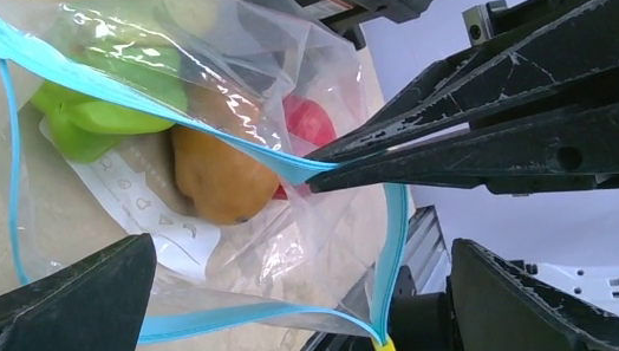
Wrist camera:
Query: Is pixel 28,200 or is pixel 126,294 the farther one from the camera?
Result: Pixel 28,200.
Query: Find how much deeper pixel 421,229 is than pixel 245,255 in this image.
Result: Approximately 36.0 centimeters.
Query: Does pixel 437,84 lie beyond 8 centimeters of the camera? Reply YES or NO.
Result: YES.
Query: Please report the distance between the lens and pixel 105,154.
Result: Approximately 27.0 centimeters.
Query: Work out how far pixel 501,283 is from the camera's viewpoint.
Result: Approximately 10.5 centimeters.
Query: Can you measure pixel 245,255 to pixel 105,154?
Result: Approximately 12.4 centimeters.
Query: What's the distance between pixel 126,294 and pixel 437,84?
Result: Approximately 13.2 centimeters.
